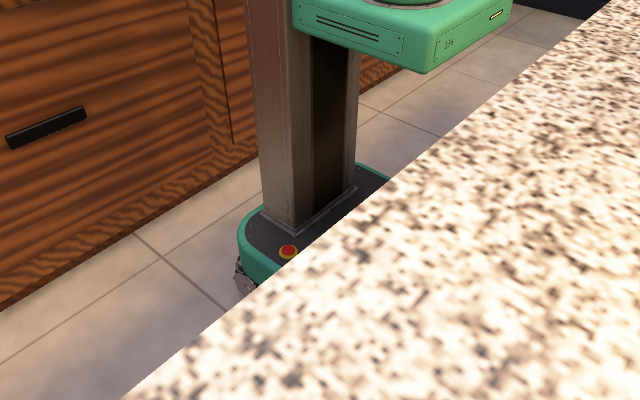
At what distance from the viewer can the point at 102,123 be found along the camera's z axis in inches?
52.73

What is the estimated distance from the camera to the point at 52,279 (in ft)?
4.846

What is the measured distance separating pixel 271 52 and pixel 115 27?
540 millimetres

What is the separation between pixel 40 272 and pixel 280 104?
3.046 feet

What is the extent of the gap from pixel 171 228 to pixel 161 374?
145.8cm

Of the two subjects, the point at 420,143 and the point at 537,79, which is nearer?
the point at 537,79

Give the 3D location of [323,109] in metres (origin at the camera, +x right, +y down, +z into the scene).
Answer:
(0.008, -0.208, 1.108)

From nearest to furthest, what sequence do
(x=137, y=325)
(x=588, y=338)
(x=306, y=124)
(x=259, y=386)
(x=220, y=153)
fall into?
1. (x=259, y=386)
2. (x=588, y=338)
3. (x=306, y=124)
4. (x=137, y=325)
5. (x=220, y=153)

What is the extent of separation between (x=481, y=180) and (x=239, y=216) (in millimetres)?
1380

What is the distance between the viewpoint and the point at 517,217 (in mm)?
350

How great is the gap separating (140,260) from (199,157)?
39.9 cm

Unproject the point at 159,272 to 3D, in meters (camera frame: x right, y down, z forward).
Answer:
(-0.502, 0.227, 1.504)

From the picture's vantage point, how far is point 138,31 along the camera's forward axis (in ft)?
4.267

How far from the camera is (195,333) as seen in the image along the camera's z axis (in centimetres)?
133.9

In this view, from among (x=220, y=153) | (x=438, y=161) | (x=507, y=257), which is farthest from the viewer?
(x=220, y=153)

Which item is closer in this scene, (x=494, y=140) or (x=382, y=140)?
(x=494, y=140)

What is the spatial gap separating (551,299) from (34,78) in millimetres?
1242

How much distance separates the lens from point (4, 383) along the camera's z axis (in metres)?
1.228

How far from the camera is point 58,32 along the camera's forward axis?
3.767 feet

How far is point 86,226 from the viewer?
144.8cm

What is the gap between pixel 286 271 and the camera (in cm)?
31.2

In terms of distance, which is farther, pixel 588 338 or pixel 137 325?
pixel 137 325

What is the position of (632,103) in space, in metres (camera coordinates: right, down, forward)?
(0.308, -0.095, 0.474)
